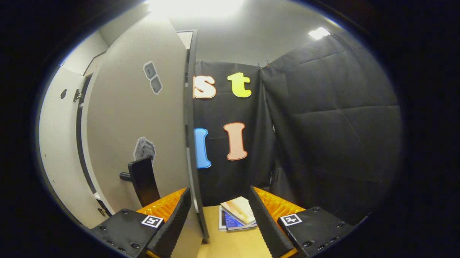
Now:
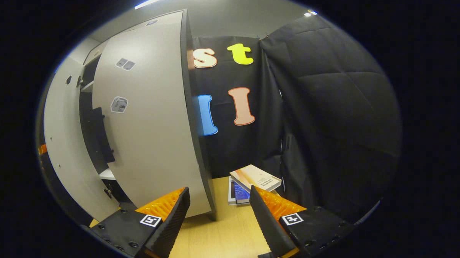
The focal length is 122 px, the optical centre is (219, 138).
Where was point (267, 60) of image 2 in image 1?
[264, 93]
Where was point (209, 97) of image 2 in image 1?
[205, 131]
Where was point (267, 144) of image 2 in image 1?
[257, 177]
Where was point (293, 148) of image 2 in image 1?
[283, 181]
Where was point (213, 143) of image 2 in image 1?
[206, 176]
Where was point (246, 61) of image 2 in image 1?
[244, 94]
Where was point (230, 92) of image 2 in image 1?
[225, 126]
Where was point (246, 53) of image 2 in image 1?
[245, 84]
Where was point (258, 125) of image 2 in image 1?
[249, 160]
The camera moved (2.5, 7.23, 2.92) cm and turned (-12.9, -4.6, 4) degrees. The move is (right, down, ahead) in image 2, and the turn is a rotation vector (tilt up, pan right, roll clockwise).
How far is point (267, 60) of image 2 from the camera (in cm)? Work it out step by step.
Same point in image 1: (264, 93)
Lens distortion: too large to triangulate
Estimated depth ≈ 76.3 cm
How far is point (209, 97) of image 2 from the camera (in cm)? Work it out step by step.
Same point in image 1: (205, 131)
Lens distortion: too large to triangulate
Estimated depth ≈ 71.3 cm
